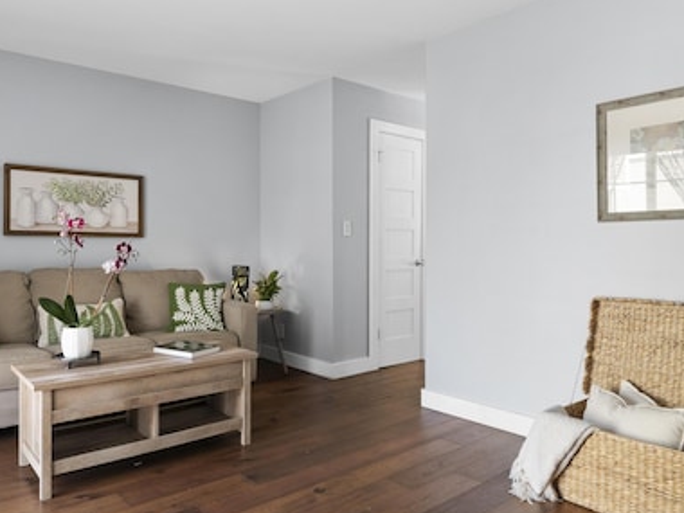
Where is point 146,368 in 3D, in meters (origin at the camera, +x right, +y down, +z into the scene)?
(-0.93, 0.53, 2.60)

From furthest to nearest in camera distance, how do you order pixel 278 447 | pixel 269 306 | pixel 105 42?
pixel 269 306 → pixel 105 42 → pixel 278 447

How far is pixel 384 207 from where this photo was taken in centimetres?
485

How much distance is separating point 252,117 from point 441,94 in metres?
2.13

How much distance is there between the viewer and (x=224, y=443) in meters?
3.00

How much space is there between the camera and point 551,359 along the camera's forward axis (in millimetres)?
3111

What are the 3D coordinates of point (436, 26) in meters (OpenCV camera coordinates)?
(0.57, -1.41, 3.46)

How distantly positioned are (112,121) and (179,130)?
57cm

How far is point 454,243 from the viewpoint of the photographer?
11.7 feet

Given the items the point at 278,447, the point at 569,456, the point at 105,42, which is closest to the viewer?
the point at 569,456

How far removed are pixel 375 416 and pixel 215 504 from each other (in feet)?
4.64

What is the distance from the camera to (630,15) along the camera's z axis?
2823 millimetres

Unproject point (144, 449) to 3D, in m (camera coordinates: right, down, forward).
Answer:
(-0.94, 0.91, 2.61)

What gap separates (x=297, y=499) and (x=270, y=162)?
333 centimetres

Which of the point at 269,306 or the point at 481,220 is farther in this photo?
the point at 269,306

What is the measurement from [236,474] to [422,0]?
2.64 meters

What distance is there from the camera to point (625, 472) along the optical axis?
2275mm

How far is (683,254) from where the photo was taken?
2.68 m

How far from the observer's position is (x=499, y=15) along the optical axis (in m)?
3.31

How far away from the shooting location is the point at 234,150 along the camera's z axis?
16.4ft

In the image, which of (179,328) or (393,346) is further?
(393,346)

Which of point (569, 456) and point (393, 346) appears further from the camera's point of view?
point (393, 346)

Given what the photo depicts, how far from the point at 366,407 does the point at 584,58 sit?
7.85ft
